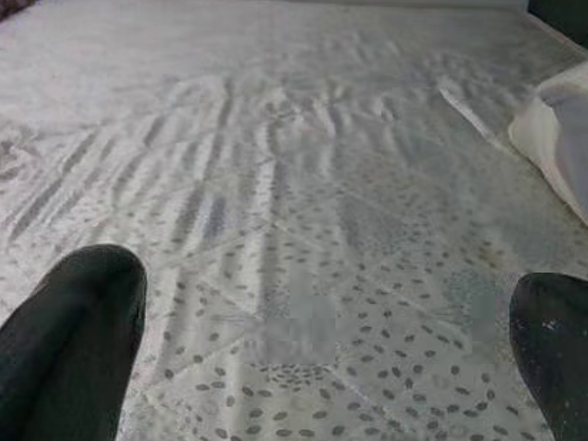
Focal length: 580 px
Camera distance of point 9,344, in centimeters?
6.9 cm
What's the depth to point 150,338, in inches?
15.6 in
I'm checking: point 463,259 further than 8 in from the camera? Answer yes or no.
Yes
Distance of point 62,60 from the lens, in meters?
0.920 m
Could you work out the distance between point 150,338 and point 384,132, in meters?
0.450 m
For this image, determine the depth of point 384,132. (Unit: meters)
0.741 m
